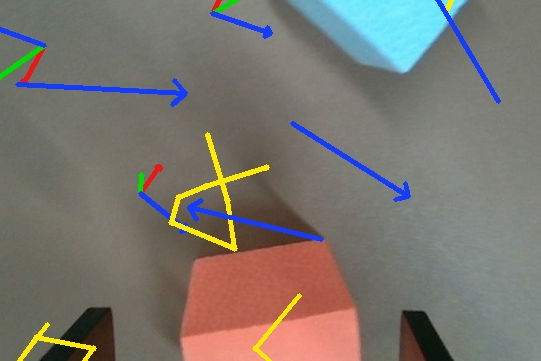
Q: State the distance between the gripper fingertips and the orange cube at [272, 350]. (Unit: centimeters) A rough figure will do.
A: 1 cm
